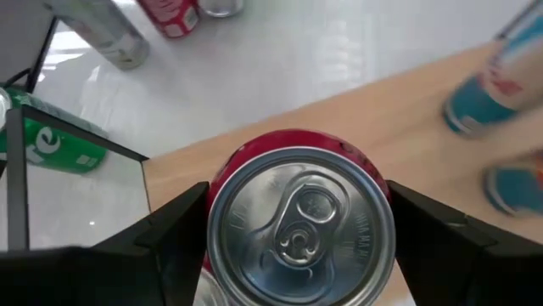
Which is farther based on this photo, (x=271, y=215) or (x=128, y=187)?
(x=128, y=187)

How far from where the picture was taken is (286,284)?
0.264 ft

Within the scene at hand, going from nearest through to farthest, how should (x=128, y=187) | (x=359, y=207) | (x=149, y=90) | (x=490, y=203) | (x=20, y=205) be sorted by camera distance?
(x=359, y=207)
(x=20, y=205)
(x=490, y=203)
(x=128, y=187)
(x=149, y=90)

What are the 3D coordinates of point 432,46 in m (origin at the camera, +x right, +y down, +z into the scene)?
(0.201, -0.131, 0.337)

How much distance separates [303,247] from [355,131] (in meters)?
0.211

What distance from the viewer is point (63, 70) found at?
394 mm

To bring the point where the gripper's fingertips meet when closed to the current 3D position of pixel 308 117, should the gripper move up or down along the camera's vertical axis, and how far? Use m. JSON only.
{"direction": "up", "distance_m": 0.054}

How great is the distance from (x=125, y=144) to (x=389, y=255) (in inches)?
13.79

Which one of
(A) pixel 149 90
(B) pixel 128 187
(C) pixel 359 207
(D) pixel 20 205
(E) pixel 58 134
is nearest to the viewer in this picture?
(C) pixel 359 207

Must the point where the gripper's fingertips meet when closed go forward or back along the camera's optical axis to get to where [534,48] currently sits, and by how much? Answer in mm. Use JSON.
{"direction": "forward", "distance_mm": 53}

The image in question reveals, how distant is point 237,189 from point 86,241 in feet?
1.081

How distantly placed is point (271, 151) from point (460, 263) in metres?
0.055

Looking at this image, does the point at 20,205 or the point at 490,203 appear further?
the point at 490,203

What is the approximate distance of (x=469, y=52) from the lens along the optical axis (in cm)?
28.1

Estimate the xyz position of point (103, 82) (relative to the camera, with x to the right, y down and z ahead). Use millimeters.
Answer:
(-231, -98, 380)

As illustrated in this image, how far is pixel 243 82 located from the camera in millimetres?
354

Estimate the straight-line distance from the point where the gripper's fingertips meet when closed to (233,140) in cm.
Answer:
18.2

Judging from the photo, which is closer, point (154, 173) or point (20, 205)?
point (20, 205)

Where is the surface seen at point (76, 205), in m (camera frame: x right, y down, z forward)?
(-0.237, 0.065, 0.335)

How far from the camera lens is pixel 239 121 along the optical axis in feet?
1.114

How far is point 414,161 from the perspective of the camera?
25.7cm

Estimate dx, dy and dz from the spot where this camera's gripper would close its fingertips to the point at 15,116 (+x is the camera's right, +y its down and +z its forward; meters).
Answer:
(-0.161, -0.040, 0.052)

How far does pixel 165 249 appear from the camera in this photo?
6.7cm

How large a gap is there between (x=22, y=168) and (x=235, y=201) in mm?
145

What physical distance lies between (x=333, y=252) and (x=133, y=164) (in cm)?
32.2

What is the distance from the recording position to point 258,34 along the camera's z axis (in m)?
0.372

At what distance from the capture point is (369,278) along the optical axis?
7.8 cm
